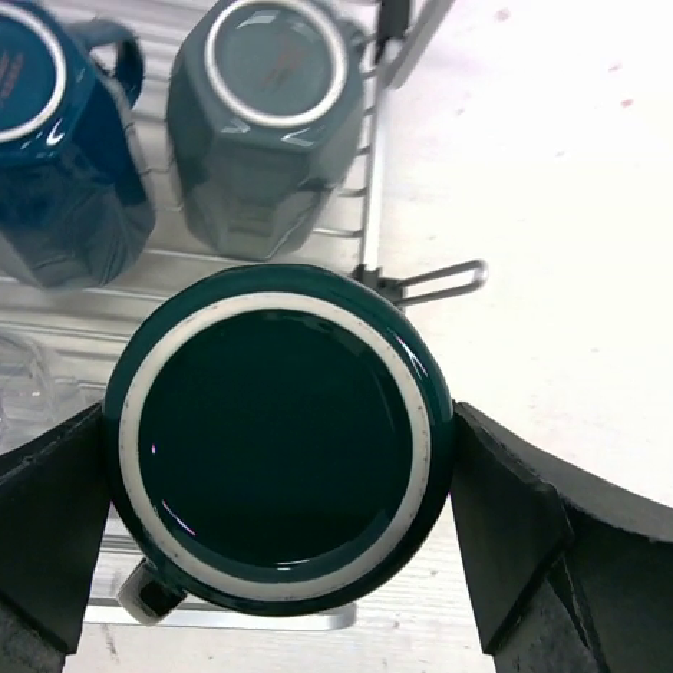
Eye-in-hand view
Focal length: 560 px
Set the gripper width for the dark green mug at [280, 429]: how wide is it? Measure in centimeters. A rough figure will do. approximately 8 cm
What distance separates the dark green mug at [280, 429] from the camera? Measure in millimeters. approximately 124 mm
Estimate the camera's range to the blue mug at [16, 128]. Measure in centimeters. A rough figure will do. approximately 17 cm
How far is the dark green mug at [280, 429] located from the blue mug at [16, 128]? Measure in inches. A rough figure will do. approximately 5 in
